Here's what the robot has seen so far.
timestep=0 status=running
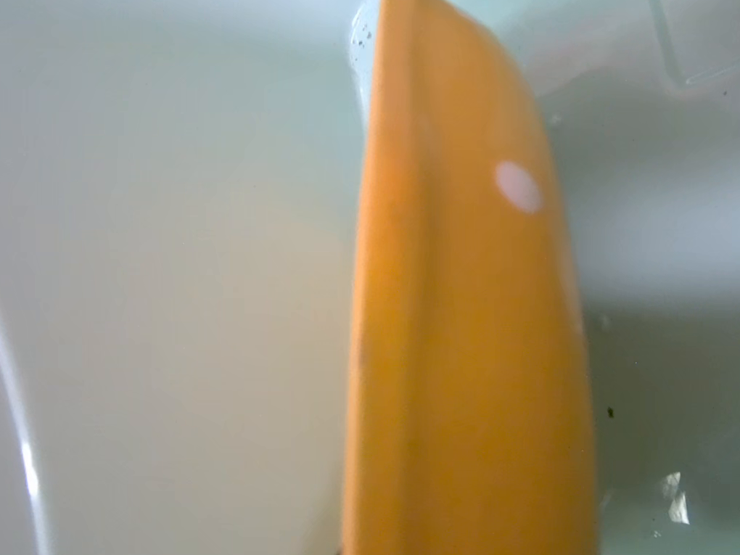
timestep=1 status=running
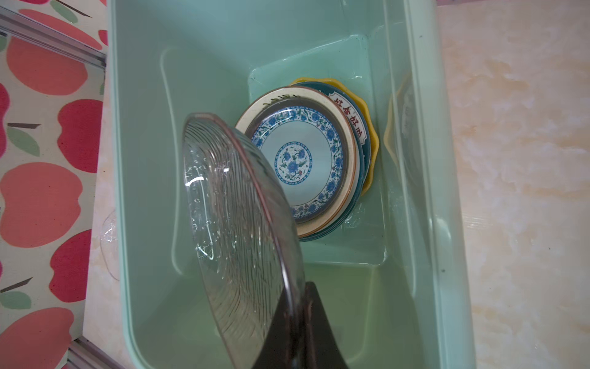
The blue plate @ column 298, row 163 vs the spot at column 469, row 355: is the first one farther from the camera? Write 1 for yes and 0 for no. 1
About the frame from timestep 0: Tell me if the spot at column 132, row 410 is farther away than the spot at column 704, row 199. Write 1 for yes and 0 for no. 1
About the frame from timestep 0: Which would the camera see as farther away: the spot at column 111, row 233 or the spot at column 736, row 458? The spot at column 111, row 233
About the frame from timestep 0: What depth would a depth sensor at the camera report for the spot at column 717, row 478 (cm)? Around 13.8 cm
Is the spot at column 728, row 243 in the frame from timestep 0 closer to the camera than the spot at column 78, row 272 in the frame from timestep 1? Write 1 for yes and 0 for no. 1
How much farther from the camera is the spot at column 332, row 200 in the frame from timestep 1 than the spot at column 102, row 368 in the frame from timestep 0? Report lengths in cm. 8.7 cm
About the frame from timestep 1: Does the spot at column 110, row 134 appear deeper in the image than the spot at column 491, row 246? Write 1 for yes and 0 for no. 1
